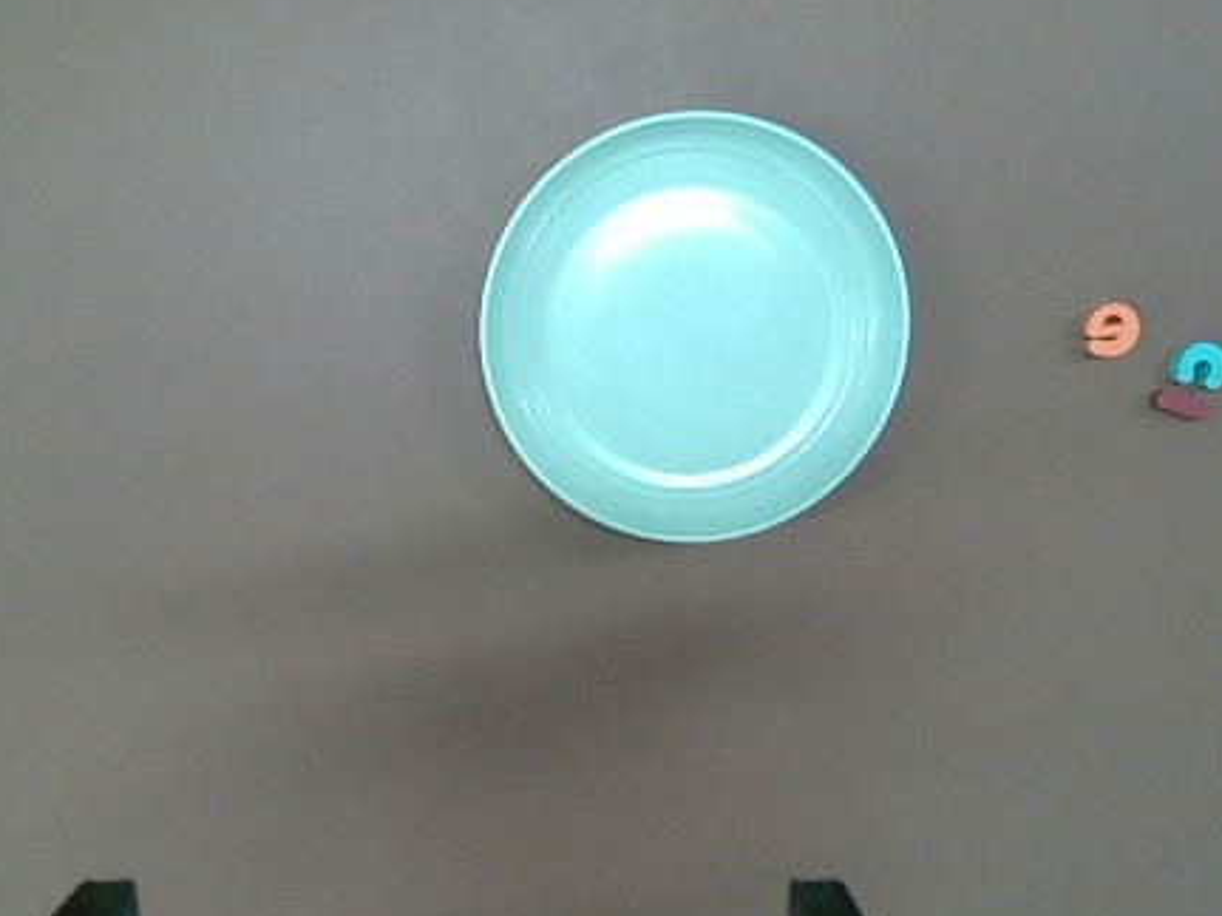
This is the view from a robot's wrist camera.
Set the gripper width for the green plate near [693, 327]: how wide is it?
About 19.7cm across.
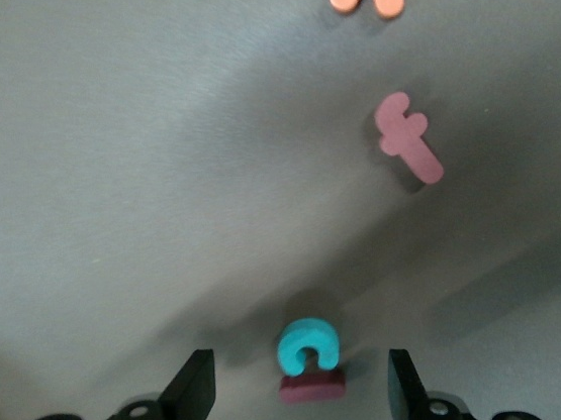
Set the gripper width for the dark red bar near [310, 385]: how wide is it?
About 1.2cm across.
